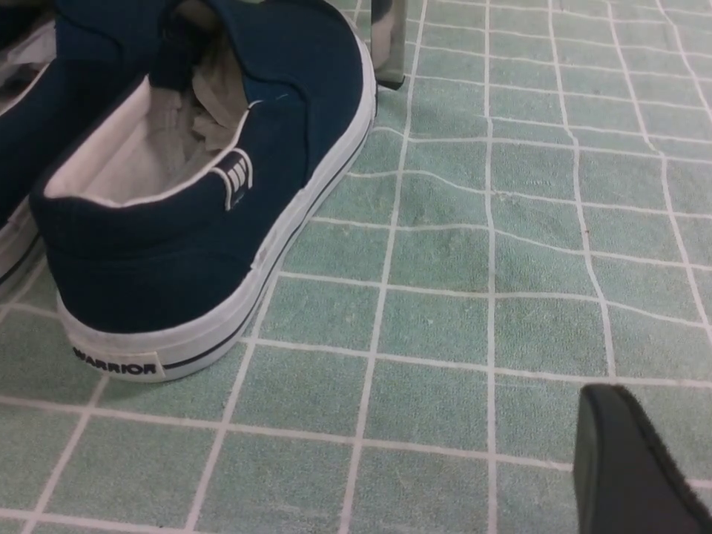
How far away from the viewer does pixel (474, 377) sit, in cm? About 27 centimeters from the camera.
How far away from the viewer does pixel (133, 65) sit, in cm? About 34 centimeters from the camera.
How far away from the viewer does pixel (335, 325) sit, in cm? About 29 centimeters from the camera.
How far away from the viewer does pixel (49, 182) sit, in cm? About 23 centimeters from the camera.
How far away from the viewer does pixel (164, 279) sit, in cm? About 24 centimeters from the camera.
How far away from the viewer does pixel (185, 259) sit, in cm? About 24 centimeters from the camera.
